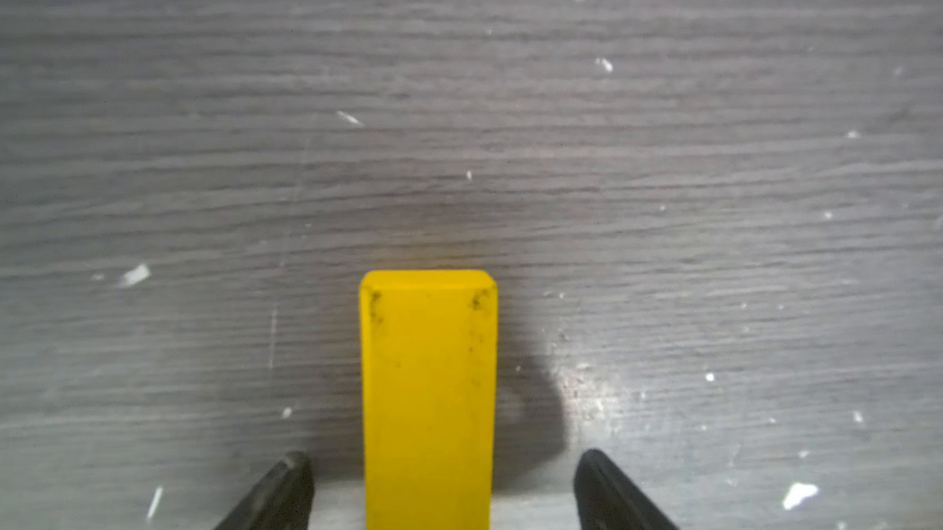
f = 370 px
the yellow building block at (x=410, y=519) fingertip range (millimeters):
15
